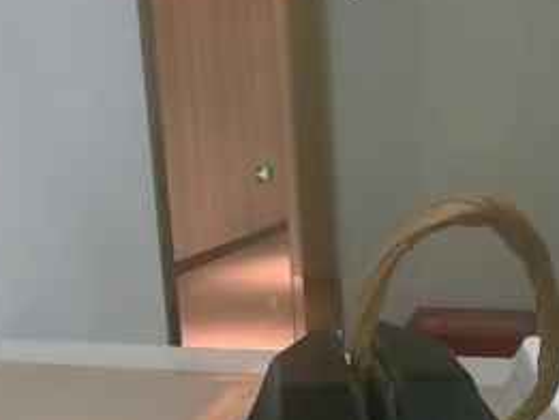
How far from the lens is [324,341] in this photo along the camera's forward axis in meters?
0.09

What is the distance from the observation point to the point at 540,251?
10.1 centimetres

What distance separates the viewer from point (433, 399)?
74 mm

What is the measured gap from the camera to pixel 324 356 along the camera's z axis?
82 mm

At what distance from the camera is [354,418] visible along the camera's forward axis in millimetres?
72
